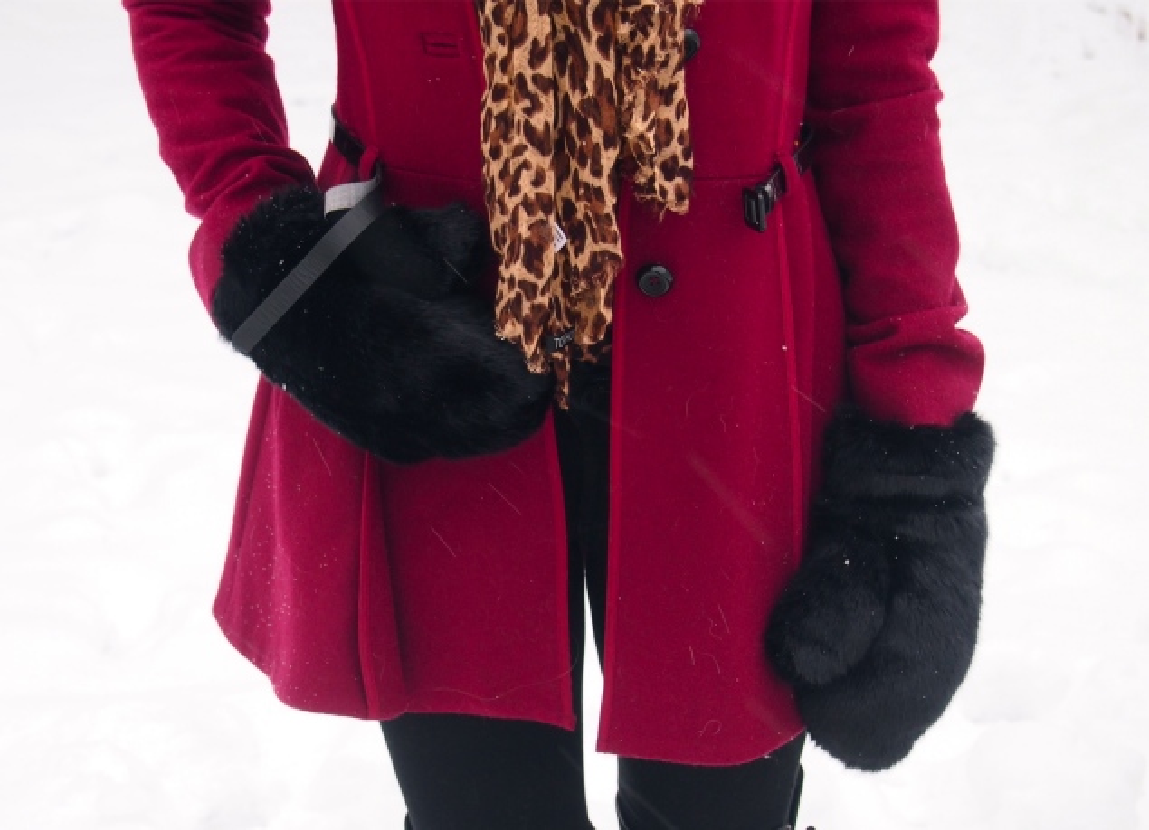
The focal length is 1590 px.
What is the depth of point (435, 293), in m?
1.129
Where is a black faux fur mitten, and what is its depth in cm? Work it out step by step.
Position in the image: (887, 586)
Edge pixels: (847, 763), (920, 427)
Apparent size = √((920 − 847)² + (763 − 427)²) = 344 px
Real size ≈ 26.0 cm
Depth = focal length × real size ÷ apparent size = 1590 × 26.0 ÷ 344 = 120.2 cm
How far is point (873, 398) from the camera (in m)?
1.228
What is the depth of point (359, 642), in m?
1.230
